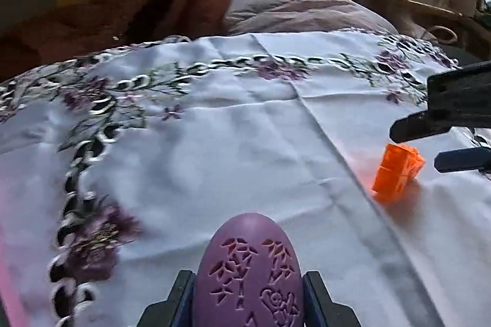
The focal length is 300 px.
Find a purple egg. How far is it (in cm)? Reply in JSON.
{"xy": [248, 319], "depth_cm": 9.3}
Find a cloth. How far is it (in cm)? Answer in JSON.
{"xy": [147, 145], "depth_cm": 24.1}
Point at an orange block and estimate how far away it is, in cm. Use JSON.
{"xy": [401, 164], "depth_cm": 20.1}
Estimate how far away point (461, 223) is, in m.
0.207
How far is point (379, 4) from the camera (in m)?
0.742
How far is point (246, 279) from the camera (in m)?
0.100
